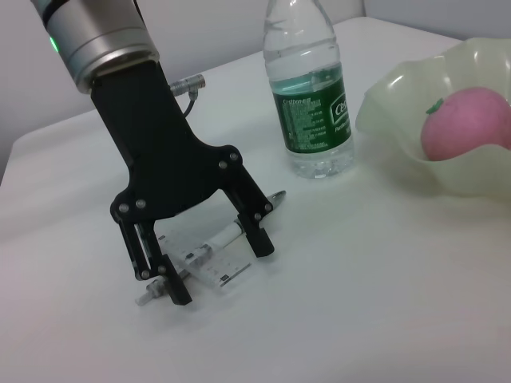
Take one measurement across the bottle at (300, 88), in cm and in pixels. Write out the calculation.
Physical size ≈ 5.8 cm
Opposite edges: (272, 92), (343, 82)
Size in pixels = sqrt((343 - 272)^2 + (92 - 82)^2) = 72 px
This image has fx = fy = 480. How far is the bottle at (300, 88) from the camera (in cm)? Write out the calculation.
Distance from the camera = focal length * physical size / size in pixels = 480 * 5.8 / 72 = 38.7 cm
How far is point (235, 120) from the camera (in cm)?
58.9
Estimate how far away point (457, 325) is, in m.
0.265
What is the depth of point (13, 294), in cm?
39.3
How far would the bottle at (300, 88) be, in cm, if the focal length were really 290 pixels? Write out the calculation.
Distance from the camera = focal length * physical size / size in pixels = 290 * 5.8 / 72 = 23.4 cm
